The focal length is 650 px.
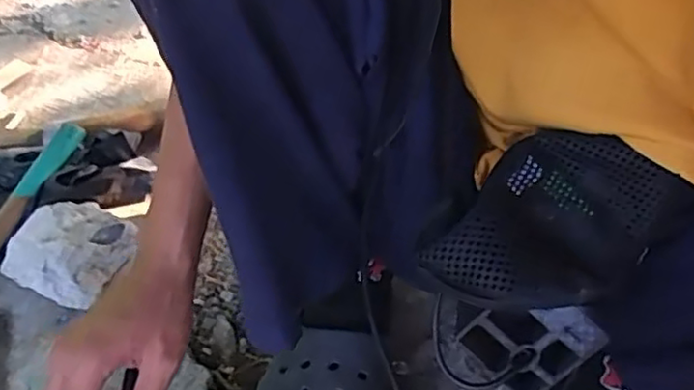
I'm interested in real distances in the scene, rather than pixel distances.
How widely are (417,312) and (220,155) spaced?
37.5cm

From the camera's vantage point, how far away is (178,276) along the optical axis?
1.584 ft

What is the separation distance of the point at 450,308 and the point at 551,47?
364 mm

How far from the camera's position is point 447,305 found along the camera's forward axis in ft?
2.125

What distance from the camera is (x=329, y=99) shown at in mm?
342

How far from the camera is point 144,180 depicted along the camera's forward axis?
71.1 centimetres

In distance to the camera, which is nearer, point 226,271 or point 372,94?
point 372,94

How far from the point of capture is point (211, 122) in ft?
1.061

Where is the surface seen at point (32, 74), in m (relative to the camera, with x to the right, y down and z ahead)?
(-0.404, -0.156, 0.862)

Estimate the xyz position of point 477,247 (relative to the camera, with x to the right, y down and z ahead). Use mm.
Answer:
(64, 26, 312)

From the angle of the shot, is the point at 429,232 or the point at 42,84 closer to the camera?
the point at 429,232

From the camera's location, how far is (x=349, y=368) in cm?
51.3

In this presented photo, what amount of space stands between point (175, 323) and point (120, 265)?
224 millimetres

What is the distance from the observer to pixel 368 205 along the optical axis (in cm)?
43.3

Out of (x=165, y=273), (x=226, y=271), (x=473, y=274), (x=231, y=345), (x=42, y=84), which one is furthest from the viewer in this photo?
(x=42, y=84)

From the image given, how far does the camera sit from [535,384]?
0.331 meters

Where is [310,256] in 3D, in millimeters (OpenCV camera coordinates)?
(-23, 41, 435)

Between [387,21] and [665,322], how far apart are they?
0.279 meters

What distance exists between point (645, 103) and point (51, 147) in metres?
0.590

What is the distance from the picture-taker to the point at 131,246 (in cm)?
67.6

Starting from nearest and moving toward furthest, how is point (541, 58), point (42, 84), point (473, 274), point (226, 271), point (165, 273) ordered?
point (473, 274)
point (541, 58)
point (165, 273)
point (226, 271)
point (42, 84)

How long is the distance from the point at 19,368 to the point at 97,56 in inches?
18.08

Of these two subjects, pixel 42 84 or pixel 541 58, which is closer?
pixel 541 58
